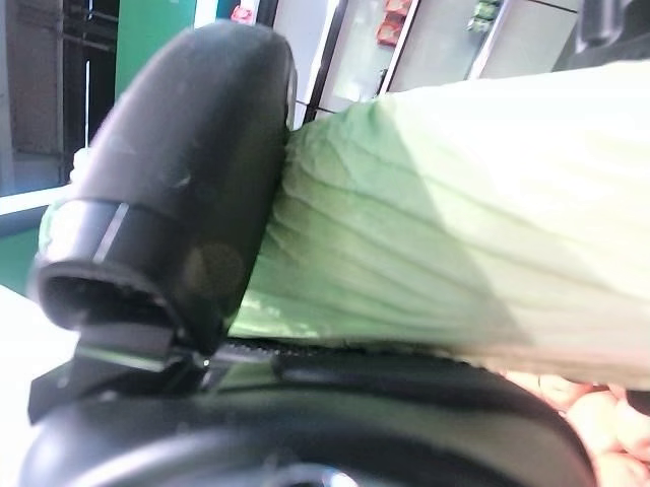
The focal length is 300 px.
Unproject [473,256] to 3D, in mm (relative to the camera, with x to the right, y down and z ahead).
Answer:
(42, 3, 74)

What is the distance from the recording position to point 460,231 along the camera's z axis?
0.242 ft

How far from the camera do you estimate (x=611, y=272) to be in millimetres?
68

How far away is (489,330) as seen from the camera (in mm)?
75

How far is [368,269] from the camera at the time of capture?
0.255 ft

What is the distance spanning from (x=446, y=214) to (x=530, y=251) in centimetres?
2.0

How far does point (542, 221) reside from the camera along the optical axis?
70 millimetres

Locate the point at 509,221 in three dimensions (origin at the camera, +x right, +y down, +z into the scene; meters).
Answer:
(0.049, -0.005, 0.072)

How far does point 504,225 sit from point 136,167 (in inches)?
3.18

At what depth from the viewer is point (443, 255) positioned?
7.5 centimetres

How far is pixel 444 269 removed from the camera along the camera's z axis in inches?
2.94

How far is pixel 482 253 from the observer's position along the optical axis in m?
0.073

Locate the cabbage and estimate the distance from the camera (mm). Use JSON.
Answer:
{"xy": [457, 255], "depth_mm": 74}

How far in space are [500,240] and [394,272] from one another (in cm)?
2.5
